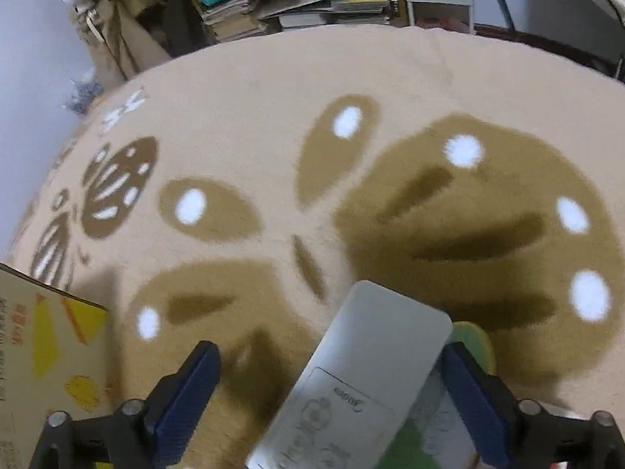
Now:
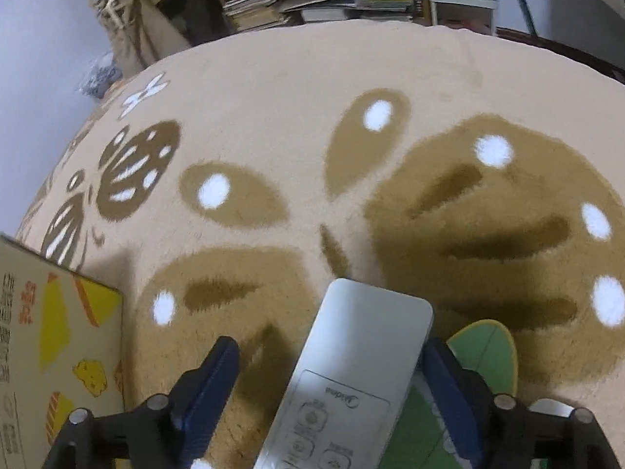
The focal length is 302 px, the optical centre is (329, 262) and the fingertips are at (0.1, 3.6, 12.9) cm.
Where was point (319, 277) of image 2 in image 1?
[293, 287]
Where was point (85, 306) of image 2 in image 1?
[73, 325]
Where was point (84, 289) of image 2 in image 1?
[71, 308]
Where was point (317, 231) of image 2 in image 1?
[289, 242]
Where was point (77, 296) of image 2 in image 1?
[66, 315]
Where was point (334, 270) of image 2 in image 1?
[307, 279]
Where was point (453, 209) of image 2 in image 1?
[423, 212]
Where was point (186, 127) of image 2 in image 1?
[164, 143]
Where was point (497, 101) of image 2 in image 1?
[468, 99]
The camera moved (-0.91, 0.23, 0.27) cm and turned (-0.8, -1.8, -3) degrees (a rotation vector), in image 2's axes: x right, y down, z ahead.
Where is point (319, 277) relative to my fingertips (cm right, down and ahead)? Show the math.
Same point in image 1: (293, 287)
Lens distortion: small
Without the rotation = (293, 287) rotated by (0.8, 1.8, 3) degrees = (301, 281)
Parallax in x = 301 − 319 = -18 px
Pixels from centre = 301 − 329 = -28 px
Depth = (focal length × move right − pixels from centre × move ahead) / parallax = (302 × (-0.91) − (-28) × 0.27) / (-18) = (-274.82 − (-7.56)) / (-18) = -267.26 / (-18) = 14.8 cm
Right of the camera = (x − centre x) × depth / focal length = (319 − 329) × 14.8 / 302 = -0.5 cm
Down from the camera = (y − centre y) × depth / focal length = (277 − 262) × 14.8 / 302 = 0.7 cm
From the fingertips = (right, down, depth) − fingertips = (-0.5, 0.7, 14.8) − (0.1, 3.6, 12.9) = (-0.6, -2.9, 1.9) cm
Would closing now pinch that exact spot? no
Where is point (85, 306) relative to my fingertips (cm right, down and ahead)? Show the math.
Same point in image 1: (73, 325)
Lens distortion: too large to triangulate
Depth ≈ 14.2 cm
Right of the camera ≈ -15.4 cm
Down from the camera ≈ 2.8 cm
From the fingertips = (right, down, depth) − fingertips = (-15.4, 2.8, 14.2) − (0.1, 3.6, 12.9) = (-15.5, -0.8, 1.3) cm
Would closing now pinch that exact spot? no
